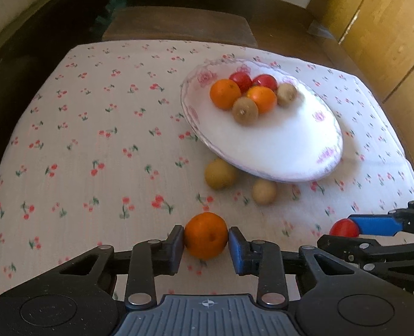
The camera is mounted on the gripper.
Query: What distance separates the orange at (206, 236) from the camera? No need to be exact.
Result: 140mm
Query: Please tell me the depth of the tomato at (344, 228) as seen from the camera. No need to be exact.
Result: 164mm
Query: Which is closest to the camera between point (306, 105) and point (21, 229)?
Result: Point (21, 229)
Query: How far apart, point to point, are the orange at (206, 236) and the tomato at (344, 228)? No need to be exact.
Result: 122mm
